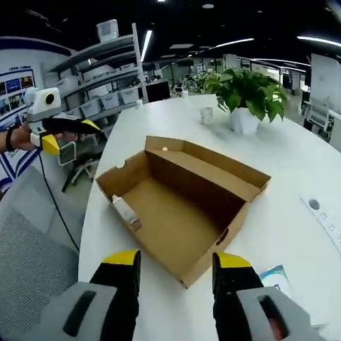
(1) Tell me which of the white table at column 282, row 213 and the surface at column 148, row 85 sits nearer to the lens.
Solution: white table at column 282, row 213
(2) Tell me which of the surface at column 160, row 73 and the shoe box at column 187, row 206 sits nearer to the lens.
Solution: shoe box at column 187, row 206
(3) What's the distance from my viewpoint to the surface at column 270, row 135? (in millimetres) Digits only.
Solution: 581
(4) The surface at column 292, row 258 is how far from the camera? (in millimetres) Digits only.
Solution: 176
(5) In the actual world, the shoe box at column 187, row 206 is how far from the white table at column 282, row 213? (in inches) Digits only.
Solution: 9.1
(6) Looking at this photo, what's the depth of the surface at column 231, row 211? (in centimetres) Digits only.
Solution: 24.4
